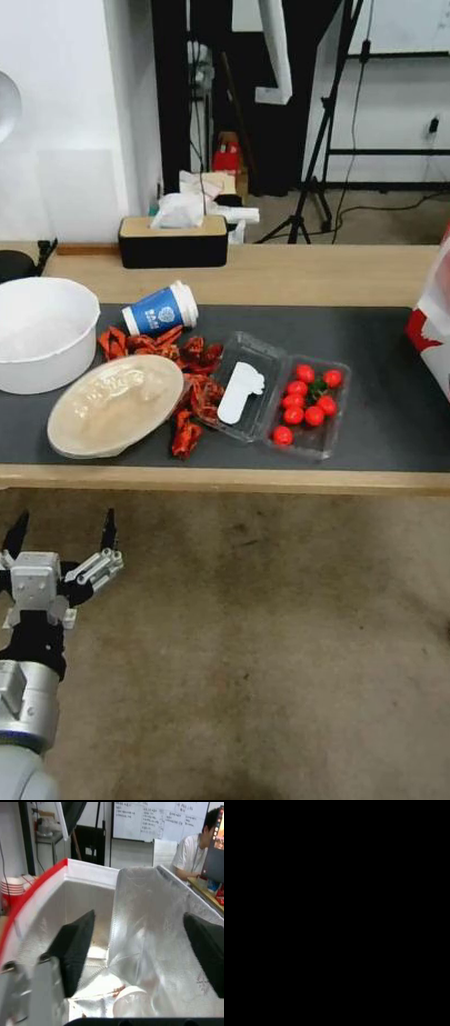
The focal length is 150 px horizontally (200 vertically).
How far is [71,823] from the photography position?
107.4 centimetres

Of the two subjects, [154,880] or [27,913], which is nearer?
[27,913]

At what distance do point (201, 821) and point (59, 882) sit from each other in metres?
2.572

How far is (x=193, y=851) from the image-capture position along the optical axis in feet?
4.679

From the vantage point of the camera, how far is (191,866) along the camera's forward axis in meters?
1.472

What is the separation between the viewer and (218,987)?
0.076m

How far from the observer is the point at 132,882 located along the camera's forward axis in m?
0.323

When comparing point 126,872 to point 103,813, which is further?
point 103,813

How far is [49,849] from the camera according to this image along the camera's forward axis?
1.609 meters

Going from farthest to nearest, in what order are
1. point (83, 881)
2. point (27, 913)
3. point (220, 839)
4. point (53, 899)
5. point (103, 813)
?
point (103, 813) → point (220, 839) → point (83, 881) → point (53, 899) → point (27, 913)

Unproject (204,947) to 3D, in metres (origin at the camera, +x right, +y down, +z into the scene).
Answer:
(0.056, 0.015, 0.087)

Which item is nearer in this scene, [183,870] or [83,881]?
[83,881]

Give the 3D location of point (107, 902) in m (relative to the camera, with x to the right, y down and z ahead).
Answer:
(-0.008, -0.019, 0.335)

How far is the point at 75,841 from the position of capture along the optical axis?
2411 millimetres

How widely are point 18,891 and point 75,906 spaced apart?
0.921m

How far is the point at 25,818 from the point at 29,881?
329 mm

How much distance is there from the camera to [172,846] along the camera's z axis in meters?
1.807

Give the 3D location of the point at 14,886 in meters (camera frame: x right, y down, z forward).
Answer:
(-0.636, -0.133, 1.053)

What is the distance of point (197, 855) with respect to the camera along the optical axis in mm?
1436

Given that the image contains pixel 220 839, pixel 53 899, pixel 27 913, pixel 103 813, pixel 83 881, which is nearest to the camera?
pixel 27 913

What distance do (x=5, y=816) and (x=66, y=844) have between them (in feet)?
4.362

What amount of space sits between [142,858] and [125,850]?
0.320m

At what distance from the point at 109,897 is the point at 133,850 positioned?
2296mm
